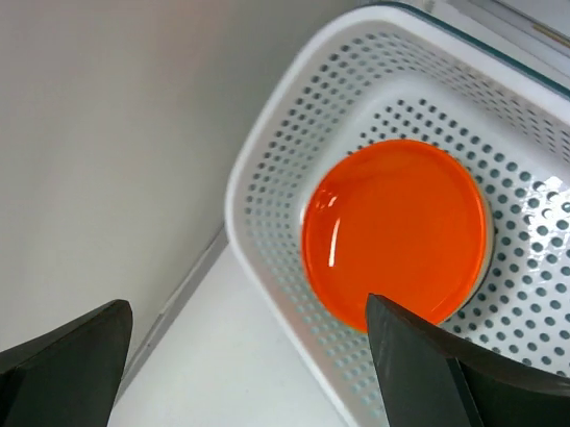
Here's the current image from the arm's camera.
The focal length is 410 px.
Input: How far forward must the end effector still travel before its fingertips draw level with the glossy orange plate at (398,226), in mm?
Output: 138 mm or so.
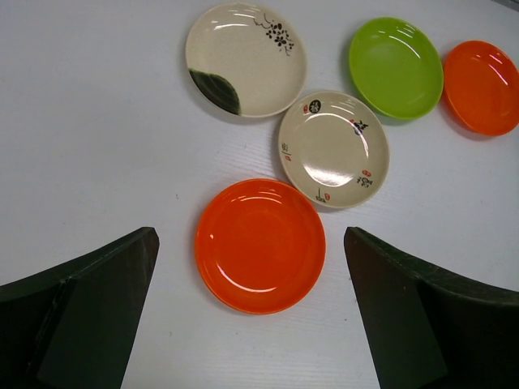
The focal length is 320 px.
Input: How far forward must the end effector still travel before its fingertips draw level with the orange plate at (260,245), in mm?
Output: 105 mm or so.
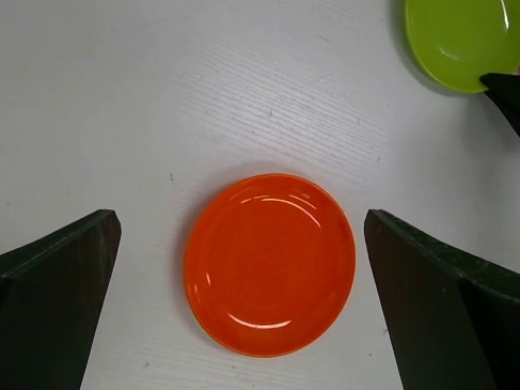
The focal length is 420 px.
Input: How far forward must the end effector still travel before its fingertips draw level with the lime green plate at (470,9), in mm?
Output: 312 mm or so.
